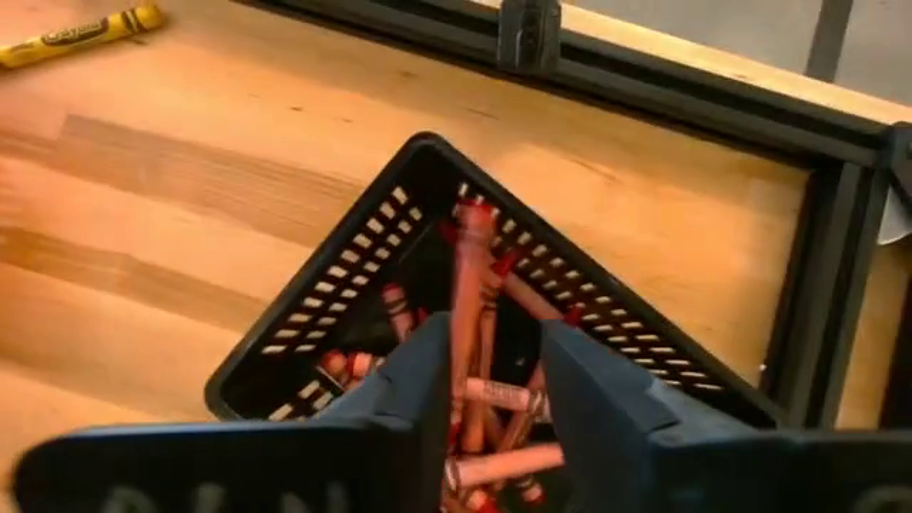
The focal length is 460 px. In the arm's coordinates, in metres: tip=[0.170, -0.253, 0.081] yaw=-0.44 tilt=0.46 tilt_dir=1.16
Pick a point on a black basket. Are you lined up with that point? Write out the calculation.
Black basket: at (385, 247)
Going straight down, the gripper lands at: (493, 324)
Offset right in the picture ~ -0.043 m
Offset up in the picture ~ 0.030 m
Picture right, in the arm's axes = (cos(yaw), sin(yaw)) = (cos(-0.44), sin(-0.44)) = (0.905, -0.426)
Picture up, in the arm's axes = (-sin(yaw), cos(yaw)) = (0.426, 0.905)
Move = offset right * picture right + offset up * picture up = -0.043 * (0.905, -0.426) + 0.030 * (0.426, 0.905) = (-0.026, 0.045) m
Target = tip + move = (0.170, -0.253) + (-0.026, 0.045) = (0.144, -0.208) m
Length of the move = sqrt((-0.026)**2 + 0.045**2) = 0.052 m
Lined up (within 0.02 m)? 0.052 >= 0.02, so no
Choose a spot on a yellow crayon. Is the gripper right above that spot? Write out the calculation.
Yellow crayon: at (61, 43)
Going straight down, the gripper lands at: (493, 324)
Offset right in the picture ~ -0.189 m
Offset up in the picture ~ 0.121 m
Picture right, in the arm's axes = (cos(yaw), sin(yaw)) = (cos(-0.44), sin(-0.44)) = (0.905, -0.426)
Picture up, in the arm's axes = (-sin(yaw), cos(yaw)) = (0.426, 0.905)
Move = offset right * picture right + offset up * picture up = -0.189 * (0.905, -0.426) + 0.121 * (0.426, 0.905) = (-0.119, 0.190) m
Target = tip + move = (0.170, -0.253) + (-0.119, 0.190) = (0.051, -0.063) m
Length of the move = sqrt((-0.119)**2 + 0.190**2) = 0.224 m
Lined up (within 0.02 m)? 0.224 >= 0.02, so no
